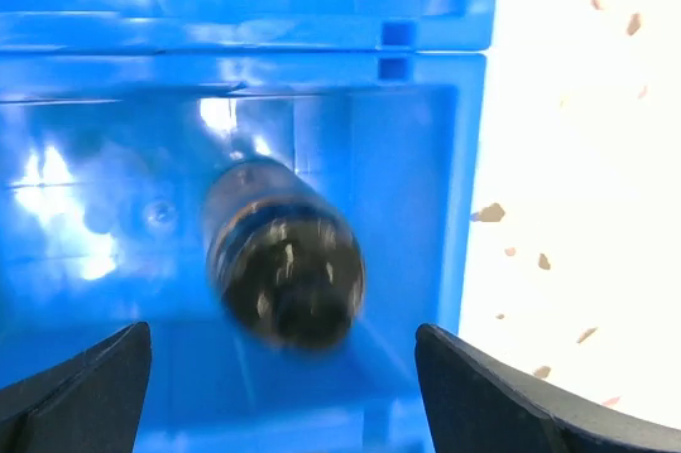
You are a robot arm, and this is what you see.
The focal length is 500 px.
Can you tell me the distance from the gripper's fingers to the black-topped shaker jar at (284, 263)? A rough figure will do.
about 4 centimetres
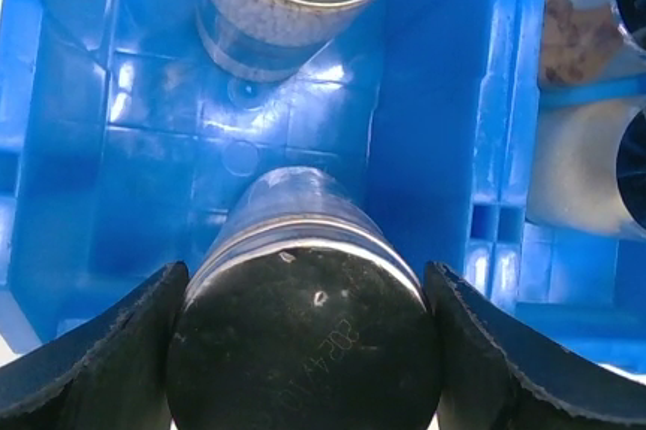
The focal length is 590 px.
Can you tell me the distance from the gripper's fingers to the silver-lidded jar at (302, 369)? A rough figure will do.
about 5 centimetres
